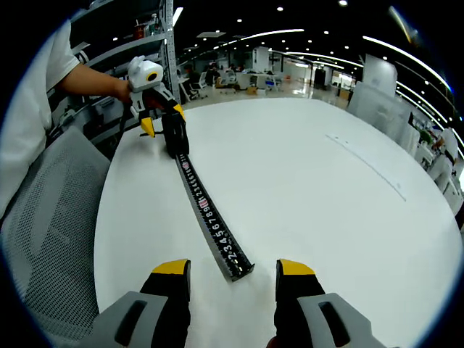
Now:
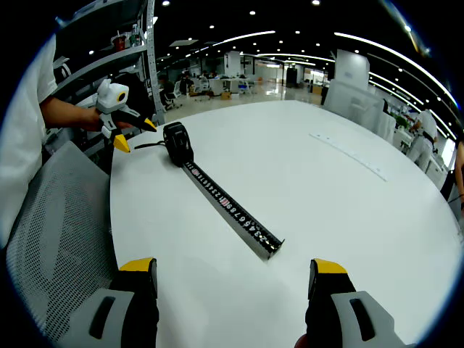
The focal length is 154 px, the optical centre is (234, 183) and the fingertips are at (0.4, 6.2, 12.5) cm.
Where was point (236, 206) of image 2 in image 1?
[213, 210]
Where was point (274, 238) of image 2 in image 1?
[245, 258]
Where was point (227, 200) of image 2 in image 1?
[206, 201]
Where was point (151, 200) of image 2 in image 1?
[137, 191]
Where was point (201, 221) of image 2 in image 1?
[175, 221]
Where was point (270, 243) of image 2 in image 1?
[239, 263]
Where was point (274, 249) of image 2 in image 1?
[241, 271]
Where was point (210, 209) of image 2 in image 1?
[189, 210]
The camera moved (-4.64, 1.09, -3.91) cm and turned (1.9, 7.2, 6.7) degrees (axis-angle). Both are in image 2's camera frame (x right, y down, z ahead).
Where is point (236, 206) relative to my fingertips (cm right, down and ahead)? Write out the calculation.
Same point in image 1: (213, 210)
Lens distortion: small
With the camera's turn undone = (213, 210) rotated by (-1.9, -7.2, -6.7) degrees = (196, 220)
Disparity in x = 196 - 236 = -40 px
Pixels from centre = 196 - 234 = -38 px
Depth = (focal length * move right - pixels from centre * move ahead) / disparity = (154 * (-4.64) - (-38) * (-3.91)) / (-40) = (-714.56 - 148.58) / (-40) = -863.14 / (-40) = 21.6 cm
Right of the camera = (x - centre x) * depth / focal length = (236 - 234) * 21.6 / 154 = 0.3 cm
Down from the camera = (y - centre y) * depth / focal length = (206 - 183) * 21.6 / 154 = 3.2 cm
From the fingertips = (right, down, depth) - fingertips = (0.3, 3.2, 21.6) - (0.4, 6.2, 12.5) = (-0.1, -3.0, 9.1) cm
Between the fingers? no
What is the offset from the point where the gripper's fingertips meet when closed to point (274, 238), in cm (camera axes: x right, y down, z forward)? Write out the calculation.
Same point in image 1: (245, 258)
Lens distortion: small
With the camera's turn undone = (245, 258) rotated by (-1.9, -7.2, -6.7) degrees = (235, 263)
Disparity in x = 235 - 274 = -39 px
Pixels from centre = 235 - 234 = 1 px
Depth = (focal length * move right - pixels from centre * move ahead) / disparity = (154 * (-4.64) - 1 * (-3.91)) / (-39) = (-714.56 - (-3.91)) / (-39) = -710.65 / (-39) = 18.2 cm
Right of the camera: about 5.0 cm
Down from the camera: about 7.0 cm
From the fingertips = (right, down, depth) - fingertips = (5.0, 7.0, 18.2) - (0.4, 6.2, 12.5) = (4.6, 0.8, 5.7) cm
Between the fingers? no
